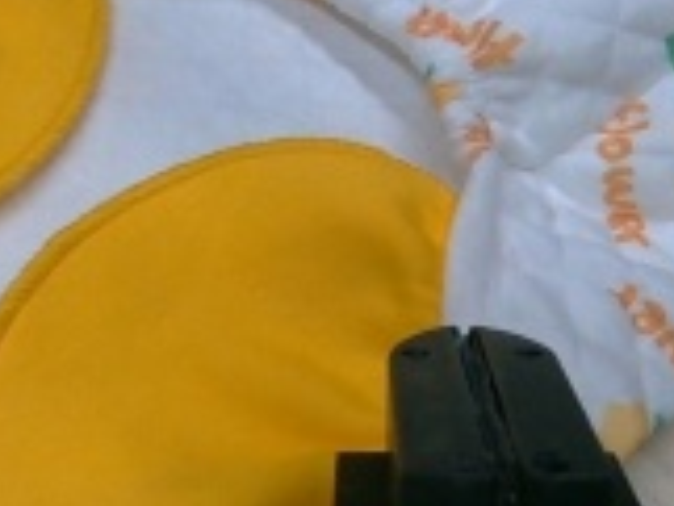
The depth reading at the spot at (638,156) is 15.7 cm.
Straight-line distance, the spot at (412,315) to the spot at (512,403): 4.5 cm.
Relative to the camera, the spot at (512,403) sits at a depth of 8.1 cm.
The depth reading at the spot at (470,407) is 8.2 cm.
